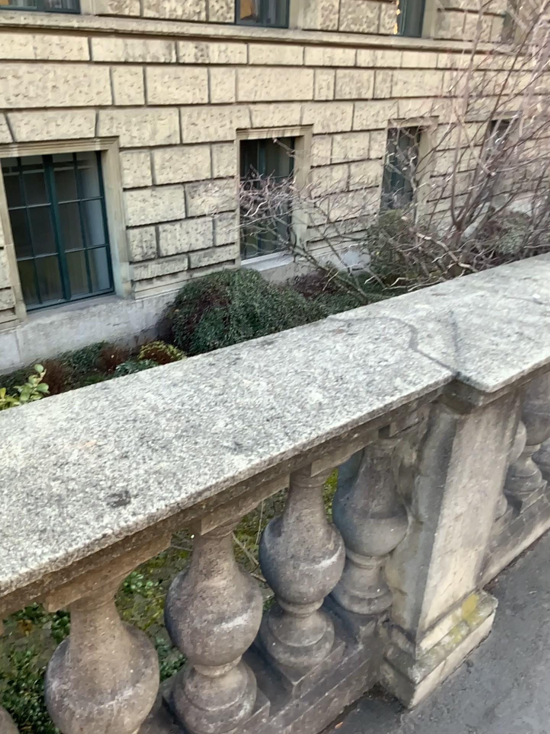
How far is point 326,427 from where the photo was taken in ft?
3.14

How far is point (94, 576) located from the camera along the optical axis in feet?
2.90

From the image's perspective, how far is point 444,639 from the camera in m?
1.75

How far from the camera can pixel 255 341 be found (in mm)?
1191

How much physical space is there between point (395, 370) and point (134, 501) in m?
0.58

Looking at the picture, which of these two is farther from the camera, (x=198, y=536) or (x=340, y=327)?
(x=340, y=327)

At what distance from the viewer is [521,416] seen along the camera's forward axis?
1.58m

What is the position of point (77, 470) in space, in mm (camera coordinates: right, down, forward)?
(-254, 144, 781)

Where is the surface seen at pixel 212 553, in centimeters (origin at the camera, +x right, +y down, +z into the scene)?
(-12, 37, 116)

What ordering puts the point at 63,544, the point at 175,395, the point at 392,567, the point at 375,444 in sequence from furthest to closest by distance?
the point at 392,567 → the point at 375,444 → the point at 175,395 → the point at 63,544

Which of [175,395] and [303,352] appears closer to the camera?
[175,395]

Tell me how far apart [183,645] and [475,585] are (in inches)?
44.1

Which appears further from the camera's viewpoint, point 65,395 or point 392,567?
point 392,567

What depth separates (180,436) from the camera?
87 cm

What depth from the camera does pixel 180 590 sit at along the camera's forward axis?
1.19 metres

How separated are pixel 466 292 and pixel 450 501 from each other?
54 cm

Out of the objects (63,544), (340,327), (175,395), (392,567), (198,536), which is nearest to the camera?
(63,544)

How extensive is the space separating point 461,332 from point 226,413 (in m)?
0.63

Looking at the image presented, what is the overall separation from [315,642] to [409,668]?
35cm

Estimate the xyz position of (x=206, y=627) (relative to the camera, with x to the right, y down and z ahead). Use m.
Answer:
(-0.13, 0.53, 1.18)

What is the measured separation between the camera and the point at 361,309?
4.63 feet

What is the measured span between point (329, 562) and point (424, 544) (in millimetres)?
315

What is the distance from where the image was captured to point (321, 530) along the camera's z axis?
1.34 metres
